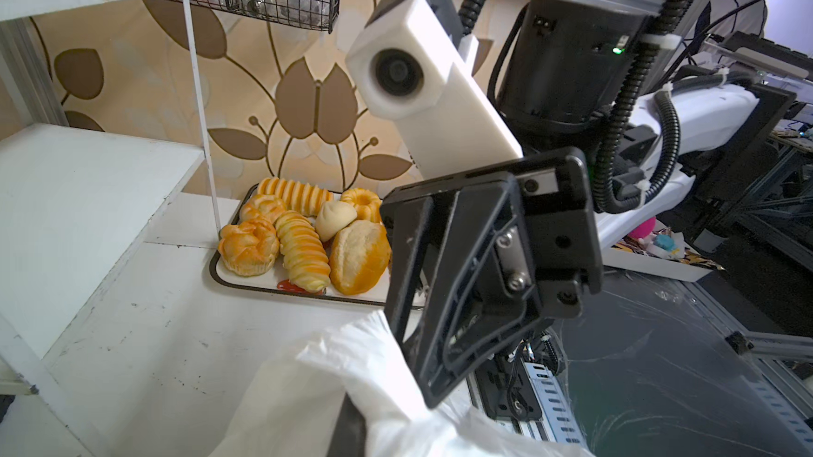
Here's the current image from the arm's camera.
- How far past the fingertips, in the pointing direction, is the tray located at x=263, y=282? In m, please.
- 0.311 m
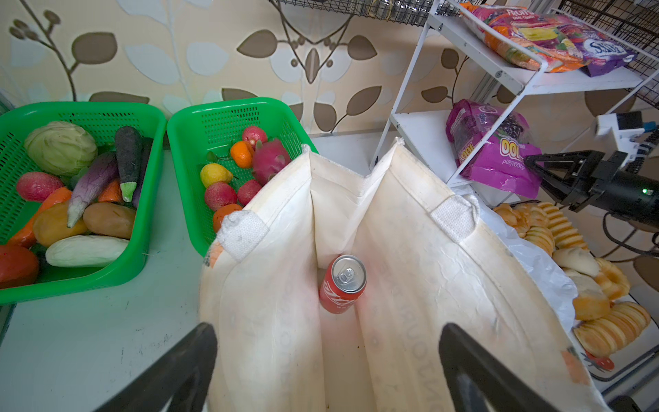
- How far past the fingertips, in the pointing direction, is the red soda can? In m, please.
- 0.187 m
